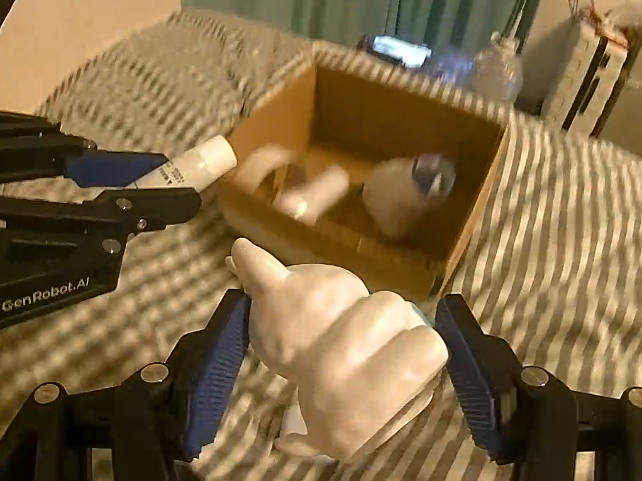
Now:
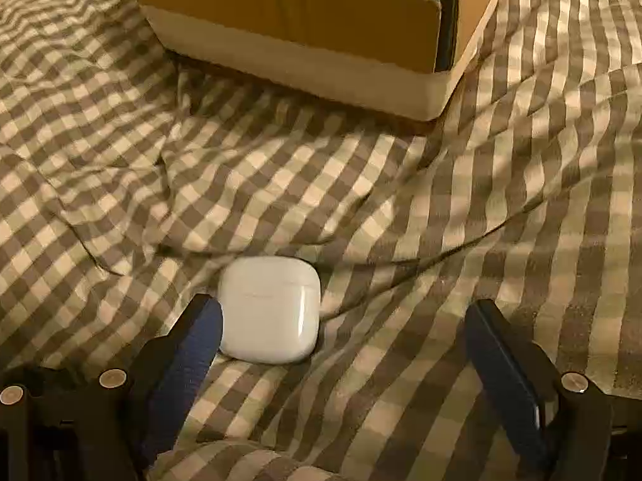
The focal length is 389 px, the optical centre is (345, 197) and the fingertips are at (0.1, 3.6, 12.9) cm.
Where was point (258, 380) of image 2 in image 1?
[307, 472]
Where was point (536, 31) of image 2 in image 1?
[499, 245]
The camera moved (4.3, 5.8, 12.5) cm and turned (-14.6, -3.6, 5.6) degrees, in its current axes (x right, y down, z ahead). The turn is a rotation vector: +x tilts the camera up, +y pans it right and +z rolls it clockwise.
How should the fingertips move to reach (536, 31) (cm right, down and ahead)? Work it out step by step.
In image 1: (499, 245)
Lens distortion: too large to triangulate
Depth ≈ 23.4 cm
Right of the camera ≈ 13.6 cm
Down from the camera ≈ -11.8 cm
From the fingertips = (right, down, depth) − fingertips = (13.6, -11.8, 23.4) − (0.1, 3.6, 12.9) = (13.5, -15.4, 10.5) cm
Between the fingers? no
